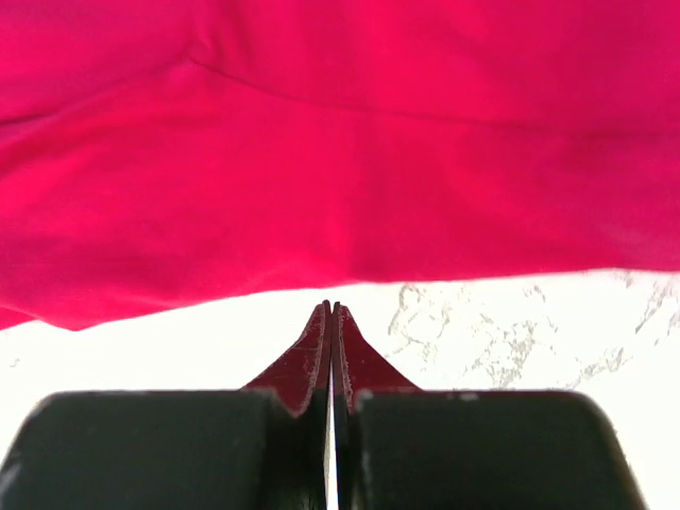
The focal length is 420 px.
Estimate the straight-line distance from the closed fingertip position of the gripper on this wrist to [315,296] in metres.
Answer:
0.058

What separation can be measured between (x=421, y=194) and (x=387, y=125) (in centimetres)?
3.4

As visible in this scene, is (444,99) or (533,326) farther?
(533,326)

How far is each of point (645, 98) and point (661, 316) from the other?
0.331 ft

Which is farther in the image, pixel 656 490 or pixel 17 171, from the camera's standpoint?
pixel 656 490

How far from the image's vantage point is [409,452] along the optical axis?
0.031m

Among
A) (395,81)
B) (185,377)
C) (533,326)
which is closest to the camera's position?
(395,81)

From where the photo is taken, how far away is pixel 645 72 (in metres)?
0.166

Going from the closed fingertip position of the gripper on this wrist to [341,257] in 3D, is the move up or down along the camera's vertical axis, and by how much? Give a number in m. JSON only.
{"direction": "up", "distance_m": 0.020}

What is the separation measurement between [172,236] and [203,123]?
2.16 inches

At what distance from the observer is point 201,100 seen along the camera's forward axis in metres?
0.183

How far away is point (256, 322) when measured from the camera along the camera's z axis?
211 mm

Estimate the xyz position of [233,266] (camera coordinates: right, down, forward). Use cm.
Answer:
(-5.0, 0.5, 19.9)

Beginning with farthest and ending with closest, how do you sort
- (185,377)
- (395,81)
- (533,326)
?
(185,377)
(533,326)
(395,81)

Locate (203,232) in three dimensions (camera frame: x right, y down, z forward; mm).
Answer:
(-64, -11, 197)

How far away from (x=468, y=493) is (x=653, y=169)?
0.658ft

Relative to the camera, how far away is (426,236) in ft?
0.620

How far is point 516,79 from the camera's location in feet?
0.572

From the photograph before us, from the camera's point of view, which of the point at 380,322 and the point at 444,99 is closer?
the point at 444,99

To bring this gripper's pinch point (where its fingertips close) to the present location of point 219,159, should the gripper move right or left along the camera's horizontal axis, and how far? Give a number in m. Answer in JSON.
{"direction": "left", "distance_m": 0.052}

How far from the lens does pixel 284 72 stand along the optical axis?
177 mm

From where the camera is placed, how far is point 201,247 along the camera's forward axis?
0.651 ft

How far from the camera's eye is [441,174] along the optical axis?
0.602 feet

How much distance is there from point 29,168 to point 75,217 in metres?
0.030

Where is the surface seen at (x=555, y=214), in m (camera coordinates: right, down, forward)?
(0.096, -0.019, 0.183)

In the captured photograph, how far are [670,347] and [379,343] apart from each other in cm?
14.1

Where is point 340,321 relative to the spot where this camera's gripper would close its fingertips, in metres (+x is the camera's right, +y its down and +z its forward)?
(0.003, -0.001, -0.023)
